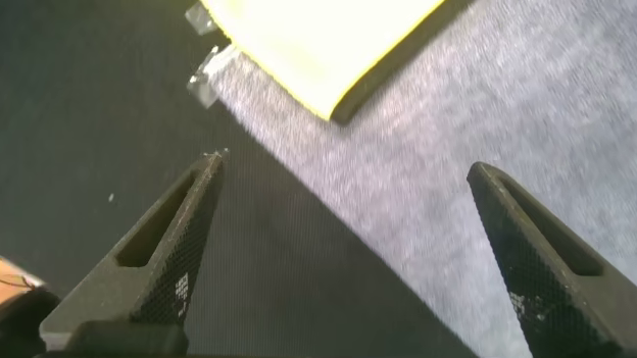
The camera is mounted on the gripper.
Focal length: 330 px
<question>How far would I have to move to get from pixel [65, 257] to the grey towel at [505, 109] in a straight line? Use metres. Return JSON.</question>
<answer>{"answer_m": 0.284}</answer>
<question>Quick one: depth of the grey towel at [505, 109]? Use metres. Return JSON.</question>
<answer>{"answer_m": 0.186}</answer>
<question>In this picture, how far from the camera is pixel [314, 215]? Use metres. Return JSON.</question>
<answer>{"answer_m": 0.205}</answer>
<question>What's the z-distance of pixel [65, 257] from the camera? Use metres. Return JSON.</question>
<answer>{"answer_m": 0.211}</answer>
